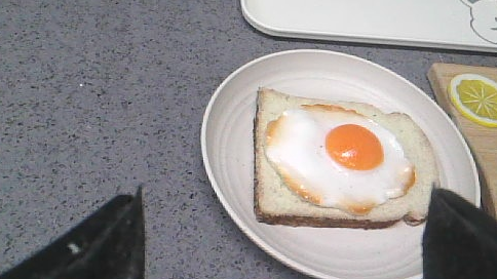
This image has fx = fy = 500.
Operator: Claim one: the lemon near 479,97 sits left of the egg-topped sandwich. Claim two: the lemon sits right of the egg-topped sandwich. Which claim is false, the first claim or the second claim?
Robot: the first claim
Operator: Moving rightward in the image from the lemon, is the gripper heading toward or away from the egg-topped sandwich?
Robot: away from
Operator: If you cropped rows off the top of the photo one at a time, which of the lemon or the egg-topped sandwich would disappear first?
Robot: the lemon
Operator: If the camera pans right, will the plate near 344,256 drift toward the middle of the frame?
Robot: yes
